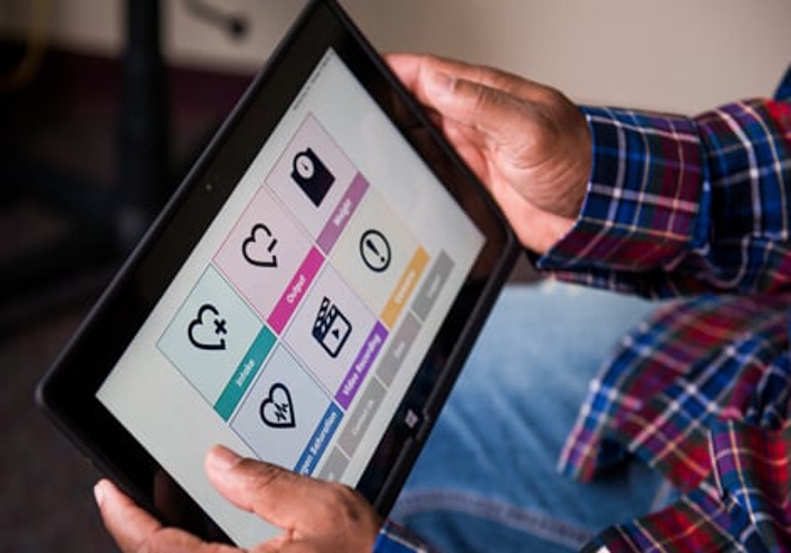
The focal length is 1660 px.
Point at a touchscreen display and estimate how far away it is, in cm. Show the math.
Pixel: (300, 305)
Edges: (189, 493), (398, 133)
Size in pixels = √((398 - 189)² + (493 - 133)²) = 416 px
Actual size ≈ 20.5 cm
Depth = focal length · actual size / size in pixels = 1660 · 20.5 / 416 = 81.8 cm
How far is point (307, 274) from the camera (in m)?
0.824
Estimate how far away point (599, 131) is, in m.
0.943
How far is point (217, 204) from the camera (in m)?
0.782
